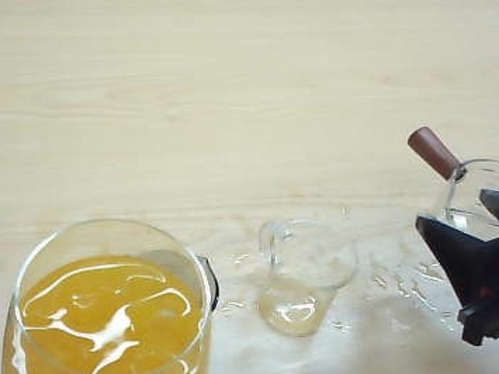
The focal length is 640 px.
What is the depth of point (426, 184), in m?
0.581
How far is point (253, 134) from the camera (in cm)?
59.3
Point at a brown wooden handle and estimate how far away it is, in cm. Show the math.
Location: (423, 139)
Edges: (414, 132), (453, 171)
Size in the image = √((453 − 414)² + (171 − 132)²) = 55 px
True size ≈ 3.8 cm
Distance from the camera = focal length × true size ÷ size in the image = 640 × 3.8 ÷ 55 = 44.2 cm
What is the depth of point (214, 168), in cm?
55.1
